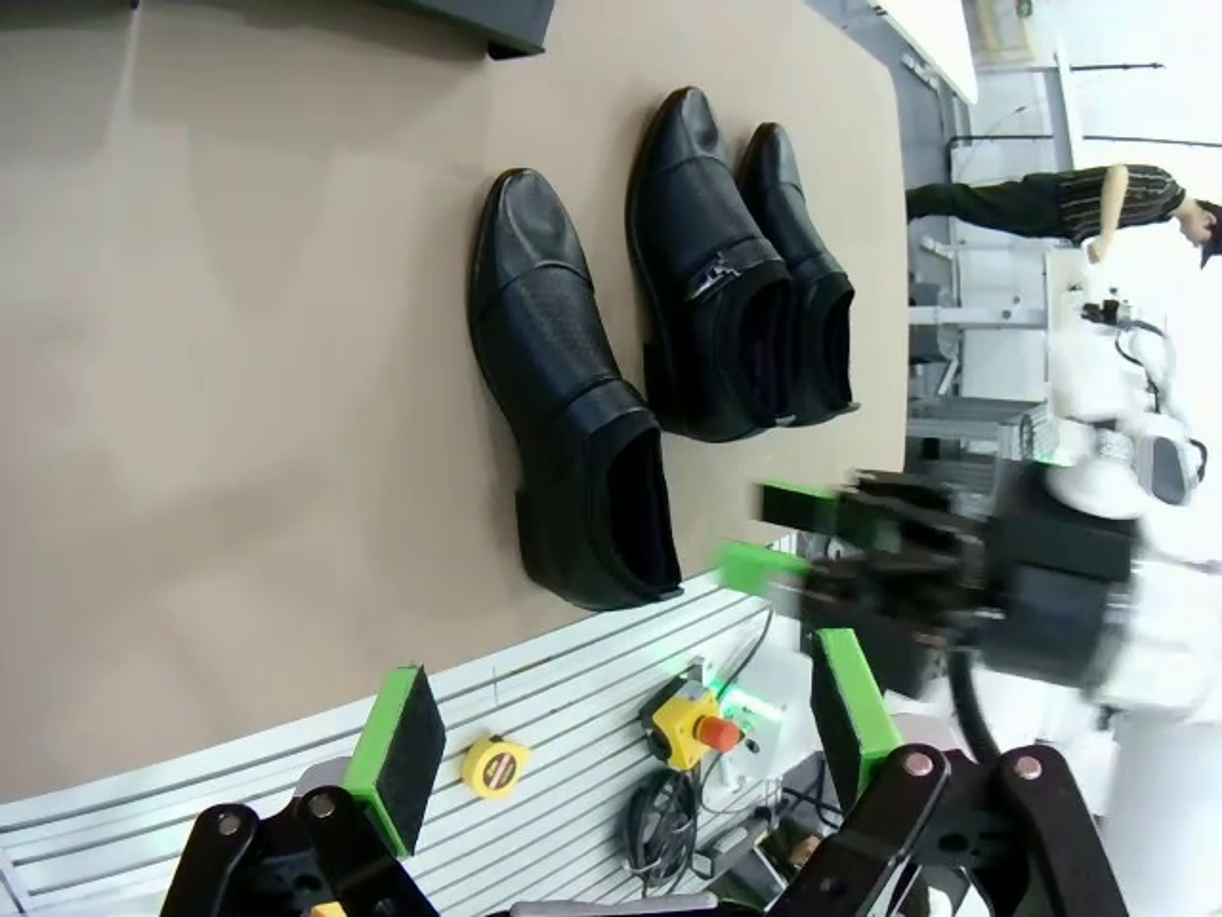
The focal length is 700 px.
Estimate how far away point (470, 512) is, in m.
0.422
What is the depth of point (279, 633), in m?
0.338
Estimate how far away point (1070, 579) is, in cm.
23.8
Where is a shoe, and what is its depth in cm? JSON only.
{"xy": [596, 539], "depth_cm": 38.6}
